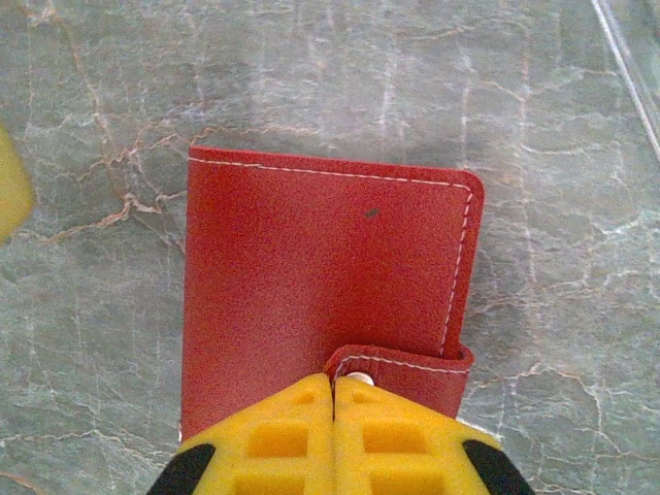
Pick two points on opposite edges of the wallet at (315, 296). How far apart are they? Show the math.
Physical size ≈ 7.2 cm
Endpoints: (185, 292), (465, 301)
Apparent size = √((465 - 185)² + (301 - 292)²) = 280 px
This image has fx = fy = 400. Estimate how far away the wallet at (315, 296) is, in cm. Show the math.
Depth = focal length · physical size / apparent size = 400 · 7.2 / 280 = 10.3 cm
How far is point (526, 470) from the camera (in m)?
0.12
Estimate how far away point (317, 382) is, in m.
0.09
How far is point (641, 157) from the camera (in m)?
0.10
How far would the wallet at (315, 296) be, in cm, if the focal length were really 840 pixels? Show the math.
Depth = focal length · physical size / apparent size = 840 · 7.2 / 280 = 21.6 cm
